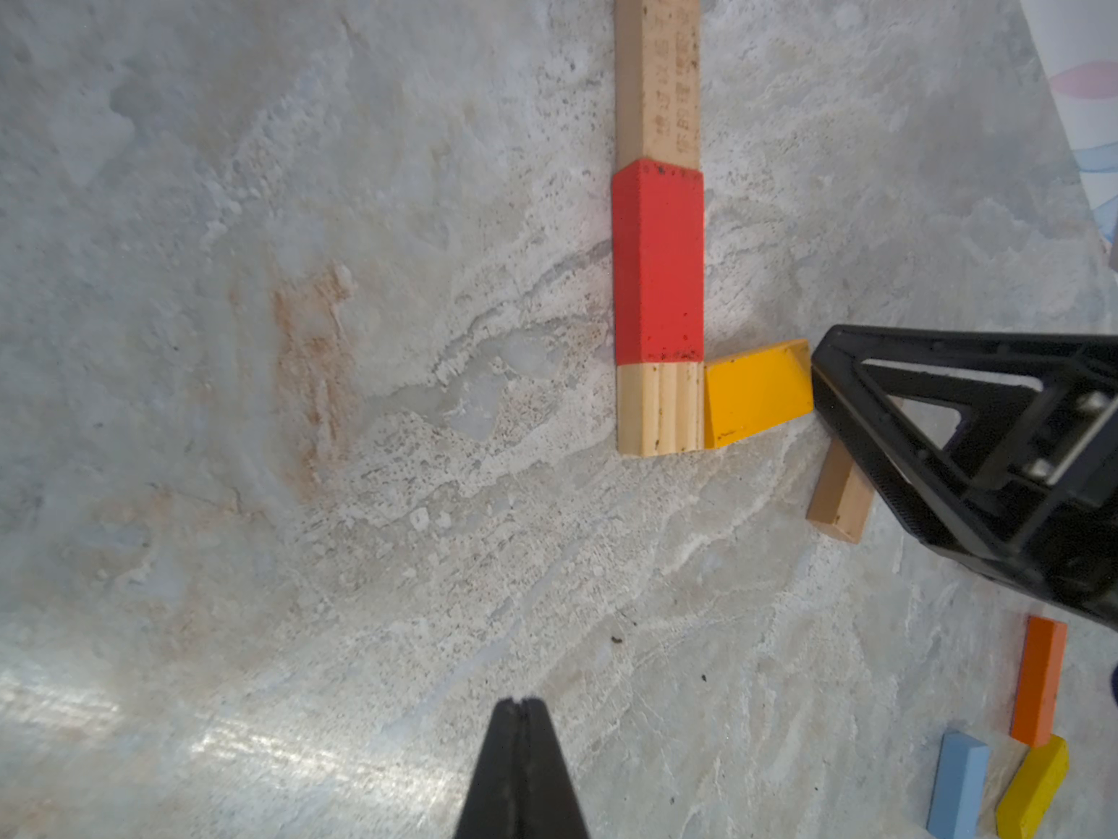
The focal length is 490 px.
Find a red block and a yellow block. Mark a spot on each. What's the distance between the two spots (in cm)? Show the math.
Red block: at (659, 191), depth ≈ 15.9 cm
Yellow block: at (760, 381), depth ≈ 18.8 cm
Offset across the image ≈ 7.3 cm
Depth offset = 18.8 − 15.9 = 2.9 cm
Total distance = √(offset across the image² + depth offset²) = √(7.3² + 2.9²) = 7.9 cm
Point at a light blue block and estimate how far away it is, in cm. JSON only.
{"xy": [963, 761], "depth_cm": 31.1}
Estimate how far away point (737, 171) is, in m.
0.196
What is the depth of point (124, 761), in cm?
11.4
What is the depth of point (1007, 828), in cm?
37.0
